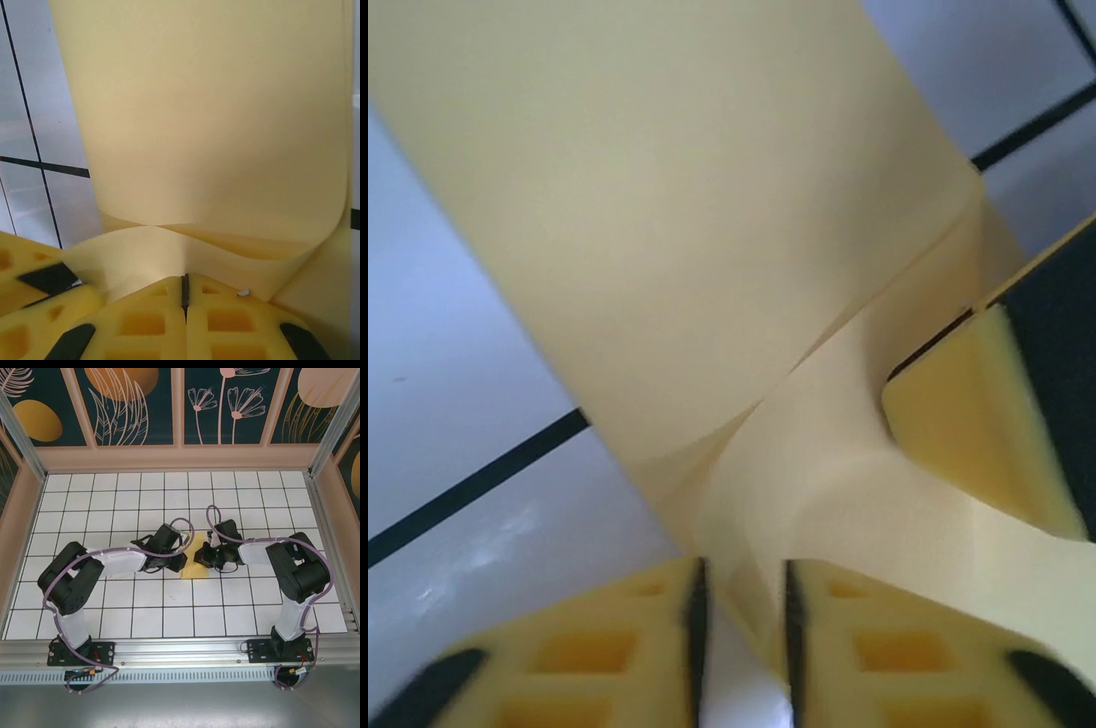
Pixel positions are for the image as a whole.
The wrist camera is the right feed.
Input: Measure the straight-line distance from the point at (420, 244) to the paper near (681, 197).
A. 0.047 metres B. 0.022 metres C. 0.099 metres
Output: A
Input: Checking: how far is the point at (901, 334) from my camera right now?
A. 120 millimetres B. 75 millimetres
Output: A
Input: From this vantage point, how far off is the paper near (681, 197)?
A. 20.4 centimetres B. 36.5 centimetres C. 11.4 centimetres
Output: C
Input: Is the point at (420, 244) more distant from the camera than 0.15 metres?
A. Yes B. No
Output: B
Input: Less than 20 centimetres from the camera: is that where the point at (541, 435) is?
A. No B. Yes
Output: B
